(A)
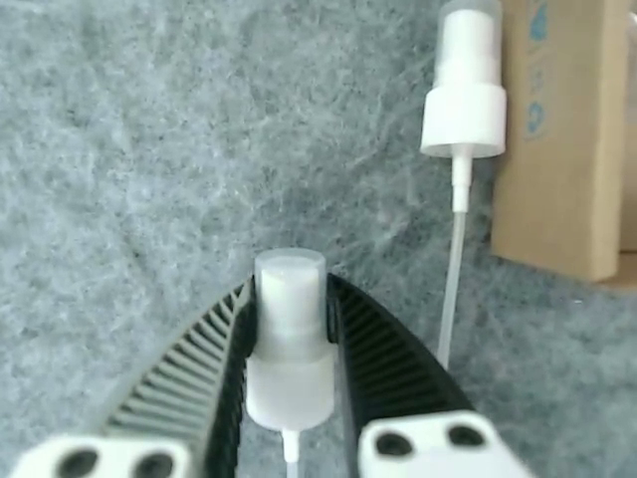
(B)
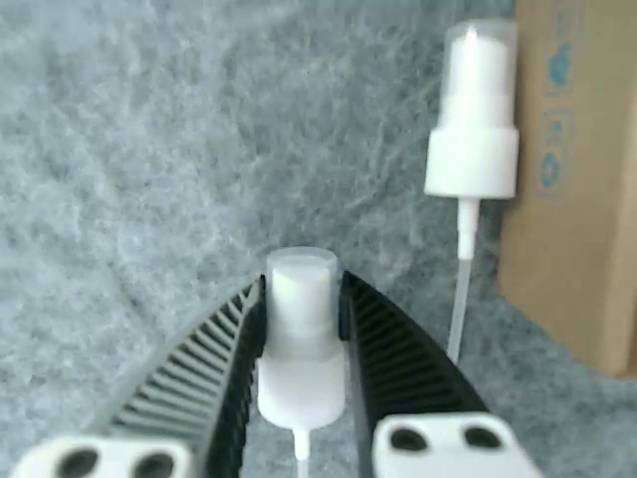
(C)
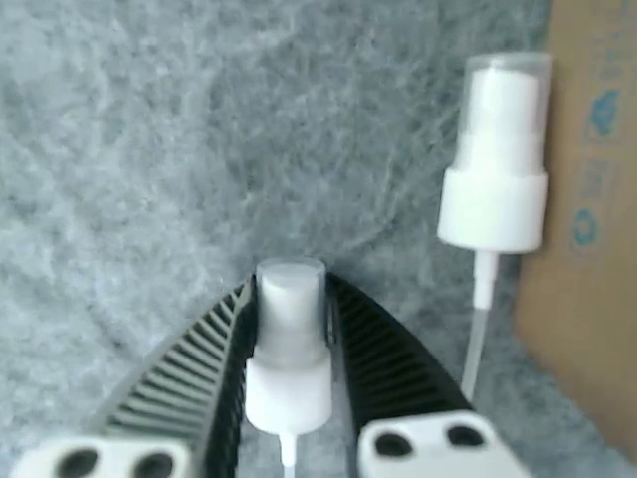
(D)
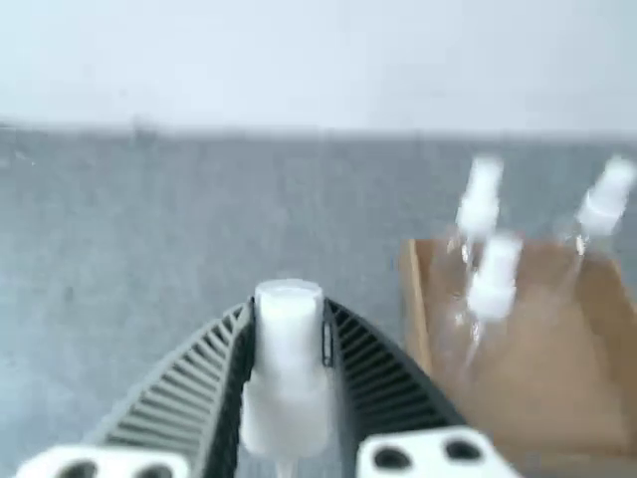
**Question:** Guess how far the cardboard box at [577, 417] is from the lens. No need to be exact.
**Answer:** 334 mm

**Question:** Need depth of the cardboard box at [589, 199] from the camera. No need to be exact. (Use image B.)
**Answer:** 84 mm

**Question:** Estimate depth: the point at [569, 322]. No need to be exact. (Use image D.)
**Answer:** 379 mm

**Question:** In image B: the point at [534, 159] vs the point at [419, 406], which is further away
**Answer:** The point at [534, 159]

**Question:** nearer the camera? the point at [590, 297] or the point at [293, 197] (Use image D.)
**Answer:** The point at [590, 297]

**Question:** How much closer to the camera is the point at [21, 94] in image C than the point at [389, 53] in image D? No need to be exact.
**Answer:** 394 mm

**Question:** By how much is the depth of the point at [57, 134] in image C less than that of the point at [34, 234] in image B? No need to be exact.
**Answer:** 22 mm

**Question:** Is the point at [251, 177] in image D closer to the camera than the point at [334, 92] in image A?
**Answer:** No

